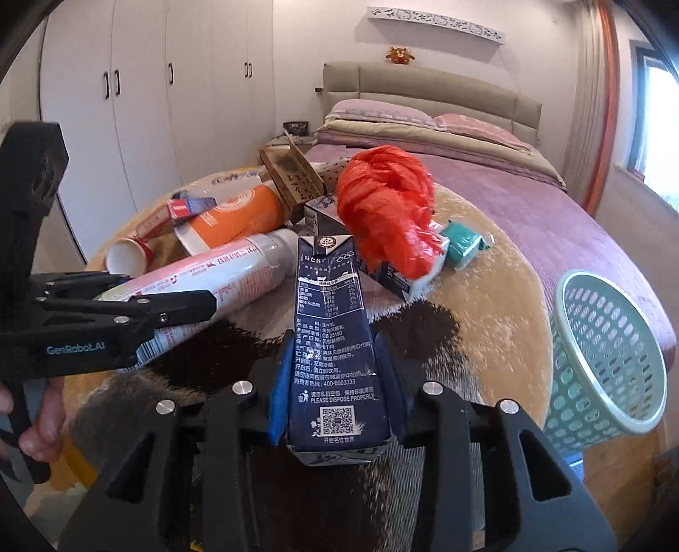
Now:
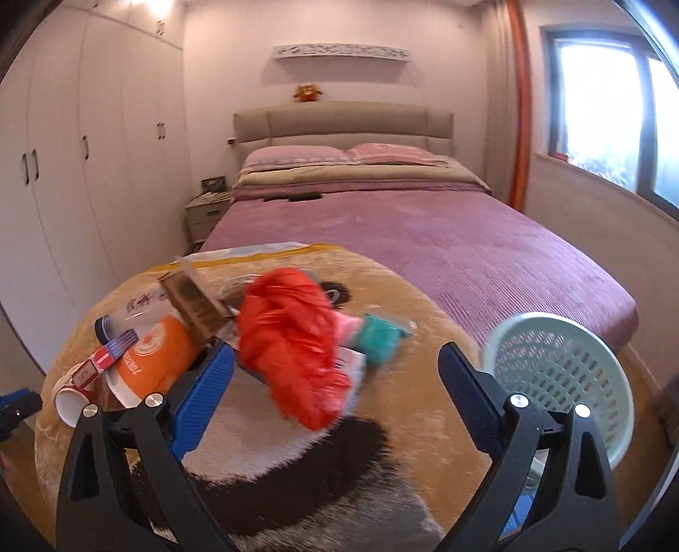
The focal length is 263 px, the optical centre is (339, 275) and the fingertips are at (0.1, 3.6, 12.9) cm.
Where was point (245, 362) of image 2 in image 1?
[344, 208]
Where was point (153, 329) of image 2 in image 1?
[239, 194]
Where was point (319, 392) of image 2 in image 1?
[417, 241]
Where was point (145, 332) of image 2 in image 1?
[230, 197]
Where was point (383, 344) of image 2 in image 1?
[466, 242]
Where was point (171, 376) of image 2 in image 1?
[250, 232]
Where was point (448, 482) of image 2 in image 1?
[510, 390]
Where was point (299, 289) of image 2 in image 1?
[407, 159]
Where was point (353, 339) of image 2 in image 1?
[438, 232]
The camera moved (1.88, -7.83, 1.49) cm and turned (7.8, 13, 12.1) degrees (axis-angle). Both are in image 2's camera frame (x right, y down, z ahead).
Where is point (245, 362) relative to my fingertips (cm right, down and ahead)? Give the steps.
Same point in image 1: (344, 208)
Lens distortion: too large to triangulate
Estimated depth ≈ 17.2 cm
Right of the camera ≈ -6.7 cm
Down from the camera ≈ 6.3 cm
Offset = (right, down, depth) − fingertips = (-6.7, 6.3, 17.2) − (0.1, 3.6, 12.9) = (-6.8, 2.7, 4.3) cm
Between the fingers? no
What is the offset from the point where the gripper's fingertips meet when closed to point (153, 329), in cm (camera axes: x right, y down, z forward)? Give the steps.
Same point in image 1: (239, 194)
Lens distortion: too large to triangulate
Estimated depth ≈ 21.6 cm
Right of the camera ≈ -19.2 cm
Down from the camera ≈ 5.6 cm
Offset = (right, down, depth) − fingertips = (-19.2, 5.6, 21.6) − (0.1, 3.6, 12.9) = (-19.3, 2.0, 8.7) cm
Between the fingers? no
